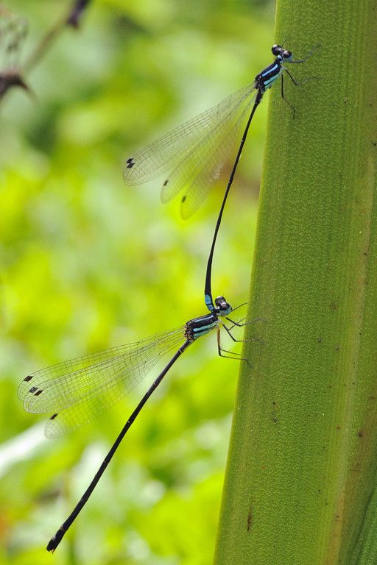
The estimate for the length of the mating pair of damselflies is 7.9 cm.
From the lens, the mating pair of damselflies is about 15.8 cm away.
